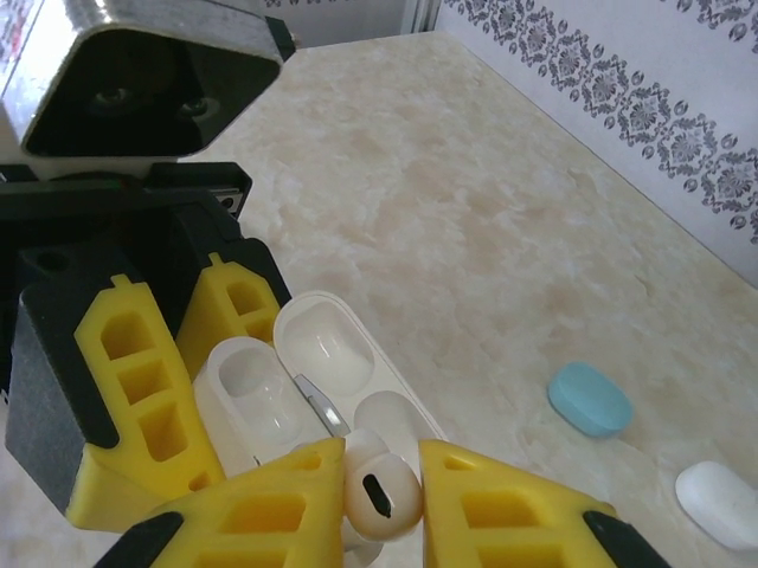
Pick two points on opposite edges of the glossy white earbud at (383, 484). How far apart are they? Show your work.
Real span ≈ 1.7 cm
Endpoints: (381, 541), (385, 445)
Span in the image = sqrt((385 - 381)^2 + (541 - 445)^2) = 96 px
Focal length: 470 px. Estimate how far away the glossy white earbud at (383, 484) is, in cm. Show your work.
Distance = focal length * real span / span in the image = 470 * 1.7 / 96 = 8.3 cm
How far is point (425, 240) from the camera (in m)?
0.449
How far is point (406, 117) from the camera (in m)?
0.571
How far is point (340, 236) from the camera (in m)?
0.436
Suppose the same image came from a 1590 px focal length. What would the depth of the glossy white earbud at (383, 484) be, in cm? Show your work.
Distance = focal length * real span / span in the image = 1590 * 1.7 / 96 = 28.2 cm
